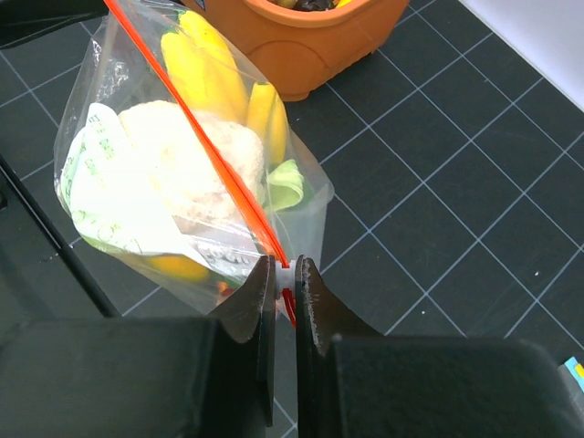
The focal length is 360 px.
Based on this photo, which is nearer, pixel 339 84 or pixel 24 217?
pixel 24 217

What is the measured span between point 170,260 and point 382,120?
419 mm

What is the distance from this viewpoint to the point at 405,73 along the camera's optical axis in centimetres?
53.6

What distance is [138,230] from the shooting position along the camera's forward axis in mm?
164

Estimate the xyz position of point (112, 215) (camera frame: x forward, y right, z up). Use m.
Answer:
(0.168, -0.085, 0.001)

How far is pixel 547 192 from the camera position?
0.505 metres

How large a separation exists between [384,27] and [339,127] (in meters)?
0.136

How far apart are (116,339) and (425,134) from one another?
53.3cm

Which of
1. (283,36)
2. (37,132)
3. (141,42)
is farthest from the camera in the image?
(37,132)

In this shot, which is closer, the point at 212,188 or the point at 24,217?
the point at 212,188

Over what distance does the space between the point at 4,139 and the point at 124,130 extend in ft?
1.231

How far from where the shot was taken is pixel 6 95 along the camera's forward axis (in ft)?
1.476

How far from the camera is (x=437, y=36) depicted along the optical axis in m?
0.565

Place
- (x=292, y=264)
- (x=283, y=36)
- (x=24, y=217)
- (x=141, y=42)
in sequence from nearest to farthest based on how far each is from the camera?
(x=292, y=264)
(x=141, y=42)
(x=283, y=36)
(x=24, y=217)

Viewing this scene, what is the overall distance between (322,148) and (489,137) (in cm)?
25.3

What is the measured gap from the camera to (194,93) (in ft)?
0.628

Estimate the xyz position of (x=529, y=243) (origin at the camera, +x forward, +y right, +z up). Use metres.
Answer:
(0.479, 0.320, -0.033)

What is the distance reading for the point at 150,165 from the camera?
173mm

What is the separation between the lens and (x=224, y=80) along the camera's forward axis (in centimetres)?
19.9

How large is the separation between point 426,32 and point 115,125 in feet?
1.807

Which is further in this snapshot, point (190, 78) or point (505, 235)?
point (505, 235)

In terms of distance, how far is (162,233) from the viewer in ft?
0.529

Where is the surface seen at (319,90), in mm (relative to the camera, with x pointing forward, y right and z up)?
(509, 38, 182)
